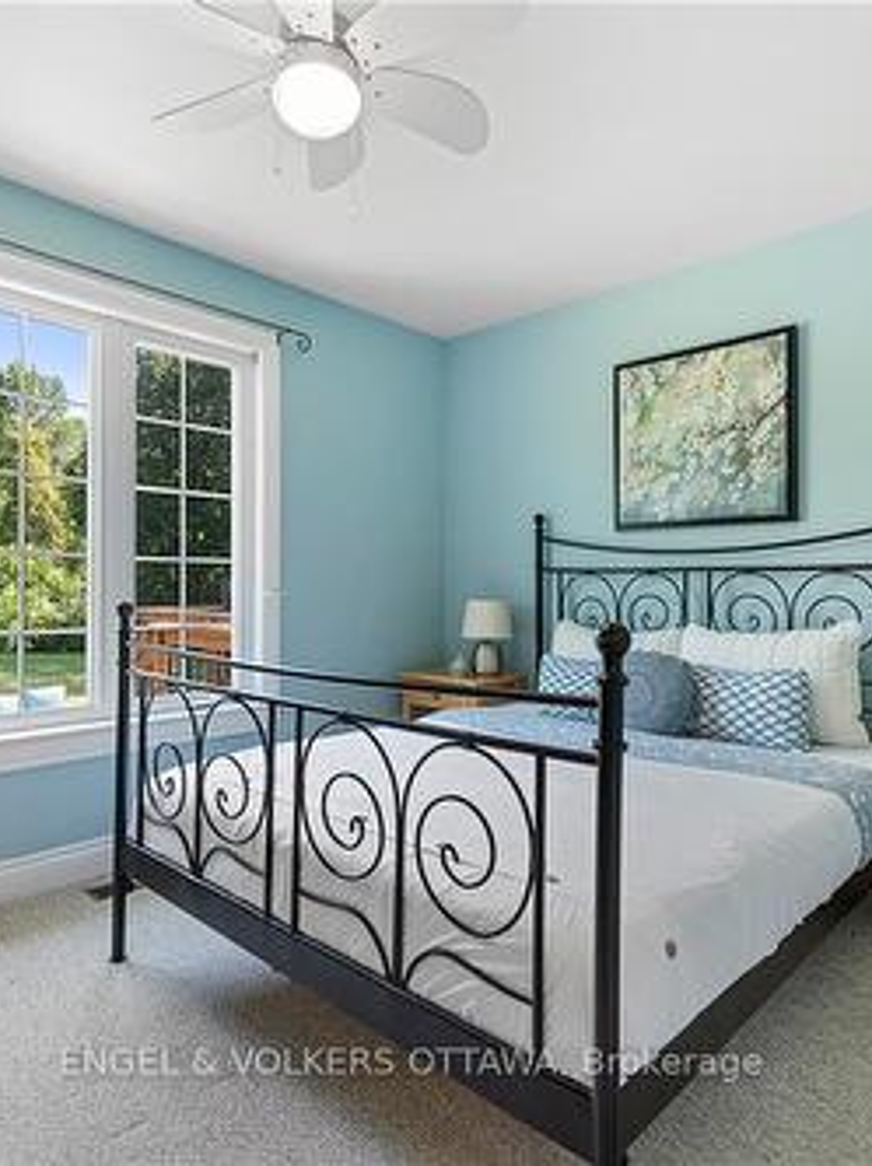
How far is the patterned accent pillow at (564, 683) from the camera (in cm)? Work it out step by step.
Endpoints: (570, 656), (570, 720)
True size ≈ 27.2 cm
Size in the image = 720 - 656 = 64 px
Focal length ≈ 770 px
Distance = focal length × true size / size in the image = 770 × 27.2 / 64 = 327.2 cm
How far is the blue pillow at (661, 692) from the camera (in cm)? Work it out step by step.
Endpoints: (659, 651), (659, 735)
True size ≈ 30.7 cm
Size in the image = 735 - 651 = 84 px
Distance = focal length × true size / size in the image = 770 × 30.7 / 84 = 281.4 cm
